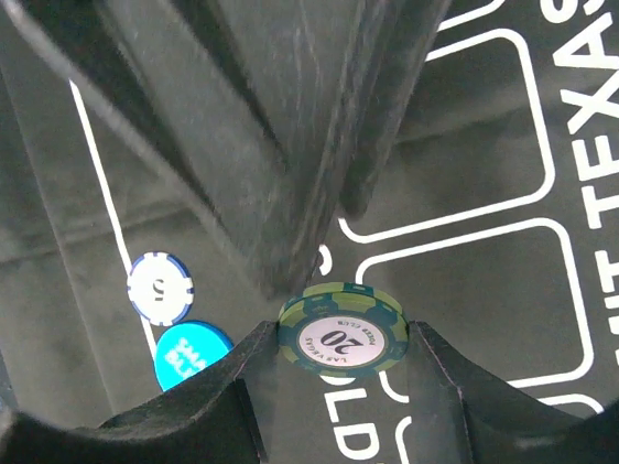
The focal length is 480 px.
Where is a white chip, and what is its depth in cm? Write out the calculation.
Position in the image: (160, 287)
Opposite edges: (144, 254), (177, 320)
Span in the image = √((177 − 144)² + (320 − 254)²) = 74 px
Real span ≈ 4.0 cm
Depth = focal length × real span ÷ span in the image = 480 × 4.0 ÷ 74 = 25.9 cm
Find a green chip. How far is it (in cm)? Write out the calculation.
Position in the image: (341, 322)
Opposite edges: (279, 330), (406, 330)
Span in the image = 406 − 279 = 127 px
Real span ≈ 3.7 cm
Depth = focal length × real span ÷ span in the image = 480 × 3.7 ÷ 127 = 14.0 cm
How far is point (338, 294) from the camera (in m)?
0.13
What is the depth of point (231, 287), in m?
0.24
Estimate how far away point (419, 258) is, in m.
0.22
